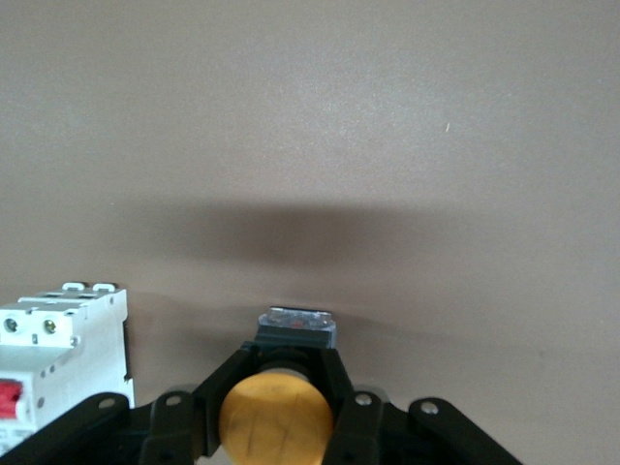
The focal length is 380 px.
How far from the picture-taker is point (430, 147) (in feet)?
0.59

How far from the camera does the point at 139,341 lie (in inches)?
8.08

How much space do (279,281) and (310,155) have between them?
66 millimetres

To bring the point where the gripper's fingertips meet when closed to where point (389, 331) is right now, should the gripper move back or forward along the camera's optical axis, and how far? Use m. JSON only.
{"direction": "forward", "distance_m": 0.031}

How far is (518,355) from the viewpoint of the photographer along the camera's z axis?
0.19m

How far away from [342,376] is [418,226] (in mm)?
87

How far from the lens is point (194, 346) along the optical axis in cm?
20.3

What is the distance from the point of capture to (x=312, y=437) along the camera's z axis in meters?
0.12

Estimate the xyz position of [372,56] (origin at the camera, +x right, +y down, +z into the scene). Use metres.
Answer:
(0.028, -0.083, 0.175)

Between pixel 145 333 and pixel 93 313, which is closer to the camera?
pixel 93 313

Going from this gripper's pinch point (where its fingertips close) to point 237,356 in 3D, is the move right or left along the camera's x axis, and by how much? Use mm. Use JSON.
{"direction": "left", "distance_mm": 19}

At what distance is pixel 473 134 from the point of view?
0.18 metres

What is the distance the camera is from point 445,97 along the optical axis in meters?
0.18

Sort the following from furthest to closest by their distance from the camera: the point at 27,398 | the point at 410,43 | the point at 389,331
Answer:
the point at 389,331
the point at 410,43
the point at 27,398

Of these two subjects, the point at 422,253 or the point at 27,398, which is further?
the point at 422,253

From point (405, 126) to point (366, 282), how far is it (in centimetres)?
7.9

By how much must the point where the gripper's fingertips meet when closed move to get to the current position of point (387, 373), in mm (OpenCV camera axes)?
(50, 14, 34)

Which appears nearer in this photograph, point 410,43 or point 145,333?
point 410,43

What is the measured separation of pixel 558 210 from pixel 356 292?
0.348ft

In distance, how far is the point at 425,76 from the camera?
0.17 m

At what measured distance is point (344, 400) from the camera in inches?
4.63

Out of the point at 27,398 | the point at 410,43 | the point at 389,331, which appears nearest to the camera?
the point at 27,398

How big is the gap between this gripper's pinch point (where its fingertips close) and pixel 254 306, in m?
0.04

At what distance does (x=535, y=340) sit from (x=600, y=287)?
41 mm

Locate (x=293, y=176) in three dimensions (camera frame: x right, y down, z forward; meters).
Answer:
(-0.010, -0.028, 0.186)

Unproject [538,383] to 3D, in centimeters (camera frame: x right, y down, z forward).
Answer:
(11.8, 7.8, 19.4)
